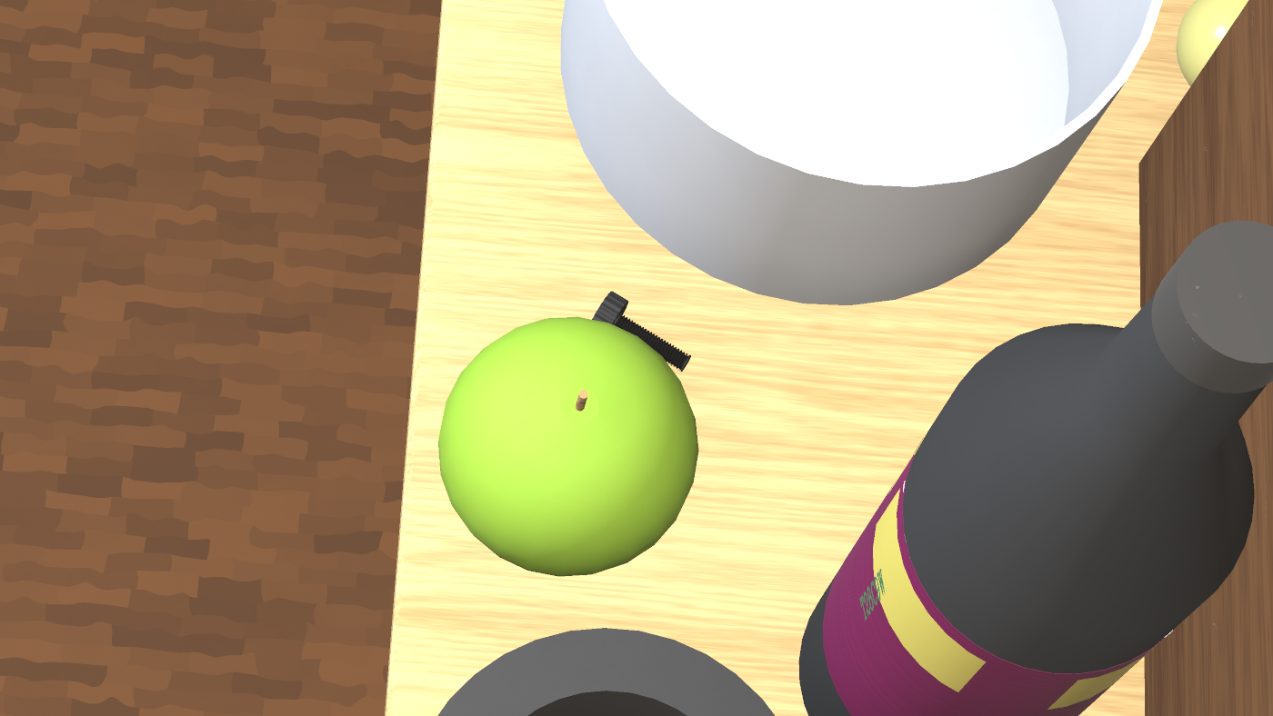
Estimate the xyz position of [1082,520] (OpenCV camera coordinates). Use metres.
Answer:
(0.097, 0.035, 0.623)

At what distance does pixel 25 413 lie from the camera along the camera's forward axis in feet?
5.00

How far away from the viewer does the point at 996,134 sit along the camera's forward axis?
0.89 meters

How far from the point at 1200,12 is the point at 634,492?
251mm

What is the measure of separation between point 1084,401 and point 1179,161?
0.26 m

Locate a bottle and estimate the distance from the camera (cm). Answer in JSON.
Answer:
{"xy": [1059, 508], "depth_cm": 62.4}

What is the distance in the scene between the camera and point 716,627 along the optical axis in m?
0.83

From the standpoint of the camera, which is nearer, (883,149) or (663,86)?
(663,86)

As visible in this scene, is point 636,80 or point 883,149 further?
point 883,149

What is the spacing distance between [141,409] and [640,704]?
2.627 feet

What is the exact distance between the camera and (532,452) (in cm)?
77.5

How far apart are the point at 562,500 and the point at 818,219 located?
0.364 feet

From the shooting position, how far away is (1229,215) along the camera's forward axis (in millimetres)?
798

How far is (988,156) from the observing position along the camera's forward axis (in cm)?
89.1

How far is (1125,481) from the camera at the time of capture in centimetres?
61.1

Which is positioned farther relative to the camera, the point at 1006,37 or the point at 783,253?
the point at 1006,37

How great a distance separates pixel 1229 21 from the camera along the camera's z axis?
87.9 cm

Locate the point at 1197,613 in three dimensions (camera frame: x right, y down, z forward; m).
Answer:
(0.156, 0.071, 0.793)
